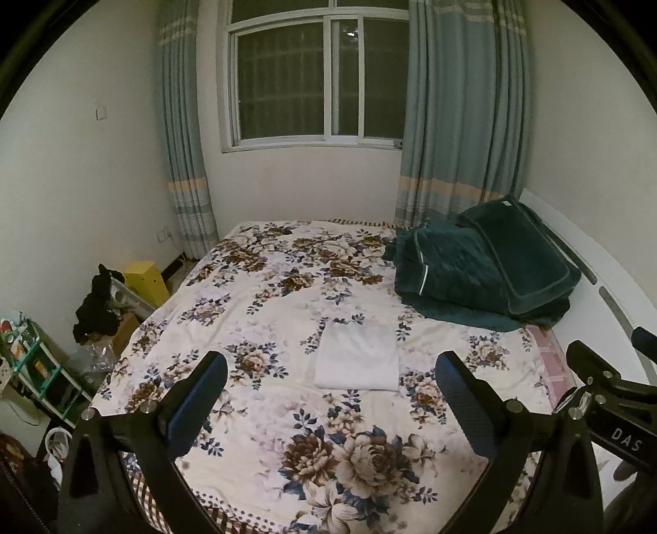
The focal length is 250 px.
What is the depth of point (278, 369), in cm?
73.3
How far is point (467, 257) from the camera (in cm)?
92.5
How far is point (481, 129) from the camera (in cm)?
116.8
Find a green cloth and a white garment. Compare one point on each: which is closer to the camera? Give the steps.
Green cloth: at (493, 273), depth ~ 86.5 cm
White garment: at (357, 356), depth ~ 77.4 cm
Comparison: 77.4 < 86.5
Answer: white garment
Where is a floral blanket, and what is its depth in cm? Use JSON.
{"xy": [286, 455], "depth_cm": 51.1}
